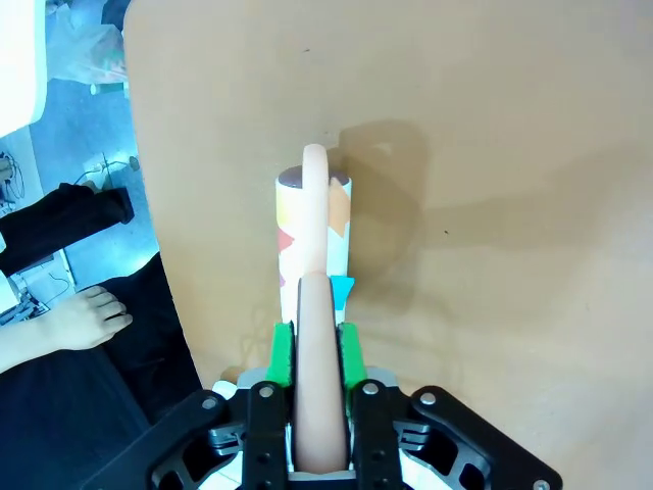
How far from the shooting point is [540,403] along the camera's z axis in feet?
0.76

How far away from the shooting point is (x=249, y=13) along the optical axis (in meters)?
0.20

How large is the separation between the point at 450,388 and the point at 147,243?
168.9 centimetres

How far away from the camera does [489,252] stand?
205mm

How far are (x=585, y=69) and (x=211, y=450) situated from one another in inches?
8.84

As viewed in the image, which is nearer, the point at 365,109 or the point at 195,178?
the point at 365,109

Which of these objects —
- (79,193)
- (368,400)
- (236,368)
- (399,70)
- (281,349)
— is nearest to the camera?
(368,400)

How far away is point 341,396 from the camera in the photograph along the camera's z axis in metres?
0.11

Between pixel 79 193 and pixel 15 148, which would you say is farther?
pixel 15 148

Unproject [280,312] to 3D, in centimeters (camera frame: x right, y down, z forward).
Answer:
(-3.9, 5.0, 30.7)

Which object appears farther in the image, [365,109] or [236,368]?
[236,368]

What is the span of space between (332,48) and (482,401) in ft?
0.88

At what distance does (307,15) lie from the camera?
18.9cm

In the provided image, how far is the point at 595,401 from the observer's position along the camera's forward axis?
0.21 m

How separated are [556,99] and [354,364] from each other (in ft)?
0.53

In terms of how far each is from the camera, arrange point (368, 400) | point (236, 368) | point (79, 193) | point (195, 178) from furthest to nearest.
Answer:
point (79, 193)
point (236, 368)
point (195, 178)
point (368, 400)

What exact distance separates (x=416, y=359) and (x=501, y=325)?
7.2 centimetres

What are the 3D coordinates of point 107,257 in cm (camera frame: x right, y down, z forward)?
(-128.1, 2.9, 190.7)

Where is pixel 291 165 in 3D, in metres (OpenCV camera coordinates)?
(-0.024, -0.057, 0.240)

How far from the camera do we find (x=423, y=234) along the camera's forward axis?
0.22m

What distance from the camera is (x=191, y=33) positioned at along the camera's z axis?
227 mm

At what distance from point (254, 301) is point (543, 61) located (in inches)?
10.98

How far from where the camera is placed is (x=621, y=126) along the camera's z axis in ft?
0.45
